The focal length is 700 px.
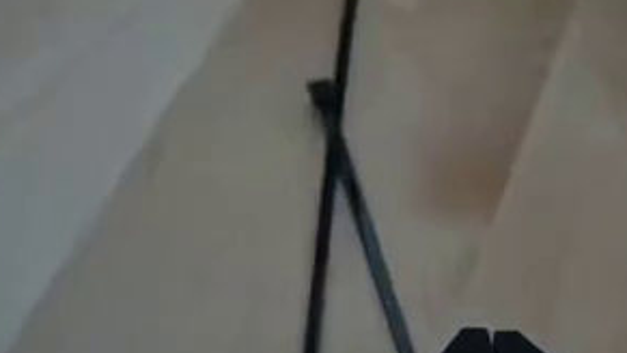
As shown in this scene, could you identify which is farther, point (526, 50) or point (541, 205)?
point (526, 50)

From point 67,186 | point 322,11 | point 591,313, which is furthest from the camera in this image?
point 322,11

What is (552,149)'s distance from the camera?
0.588ft

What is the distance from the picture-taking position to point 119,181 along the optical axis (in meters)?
0.18

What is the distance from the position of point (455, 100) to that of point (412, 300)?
2.29 inches

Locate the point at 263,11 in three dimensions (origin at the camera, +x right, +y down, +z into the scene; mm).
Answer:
(-13, -45, 203)

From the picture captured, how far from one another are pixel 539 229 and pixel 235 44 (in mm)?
95

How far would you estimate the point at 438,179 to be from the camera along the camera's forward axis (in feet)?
0.58

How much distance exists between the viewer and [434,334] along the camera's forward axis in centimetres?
15.7

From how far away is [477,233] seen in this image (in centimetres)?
16.8

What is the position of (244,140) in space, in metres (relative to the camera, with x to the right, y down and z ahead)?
(-0.016, -0.009, 0.183)

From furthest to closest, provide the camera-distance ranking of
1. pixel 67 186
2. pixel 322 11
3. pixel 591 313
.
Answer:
pixel 322 11 → pixel 67 186 → pixel 591 313

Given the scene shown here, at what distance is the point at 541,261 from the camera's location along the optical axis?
0.16 metres

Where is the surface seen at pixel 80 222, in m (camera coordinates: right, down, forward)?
(-0.053, 0.011, 0.174)

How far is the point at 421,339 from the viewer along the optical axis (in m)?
0.16

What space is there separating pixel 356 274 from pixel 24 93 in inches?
3.81

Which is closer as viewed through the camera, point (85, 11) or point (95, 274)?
point (95, 274)

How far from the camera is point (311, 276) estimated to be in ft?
0.54

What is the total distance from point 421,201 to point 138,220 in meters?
0.07

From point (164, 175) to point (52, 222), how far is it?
27 millimetres

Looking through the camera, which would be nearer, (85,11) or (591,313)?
(591,313)

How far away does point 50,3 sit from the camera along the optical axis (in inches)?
8.12

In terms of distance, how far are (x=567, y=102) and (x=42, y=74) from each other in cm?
13.8
